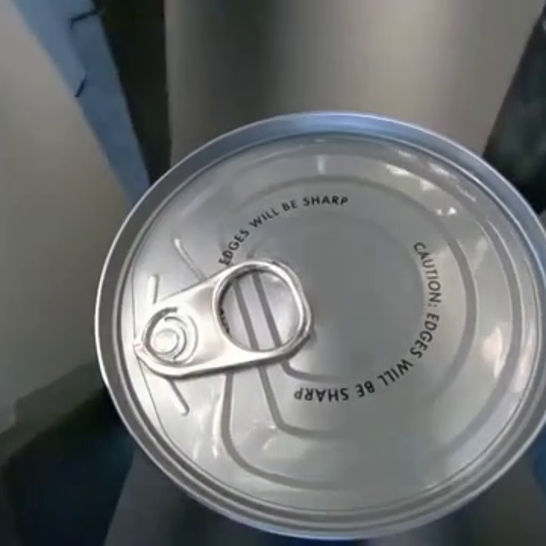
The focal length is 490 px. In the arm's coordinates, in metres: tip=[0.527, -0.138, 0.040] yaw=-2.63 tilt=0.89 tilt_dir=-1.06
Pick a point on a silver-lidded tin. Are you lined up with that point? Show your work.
Silver-lidded tin: at (332, 313)
Where the gripper would land if it went straight down: (327, 363)
Gap right in the picture ≈ -0.001 m
Gap up in the picture ≈ 0.000 m
Picture right, in the arm's axes = (cos(yaw), sin(yaw)) = (cos(-2.63), sin(-2.63)) = (-0.872, -0.490)
Picture up, in the arm's axes = (-sin(yaw), cos(yaw)) = (0.490, -0.872)
Move = gap right × picture right + gap up × picture up = -0.001 × (-0.872, -0.490) + 0.000 × (0.490, -0.872) = (0.001, 0.000) m
New position = tip + move = (0.527, -0.138) + (0.001, 0.000) = (0.528, -0.138) m
Distance to move = √(0.001² + 0.000²) = 0.001 m
Lined up (within 0.02 m)? 0.001 < 0.02, so yes
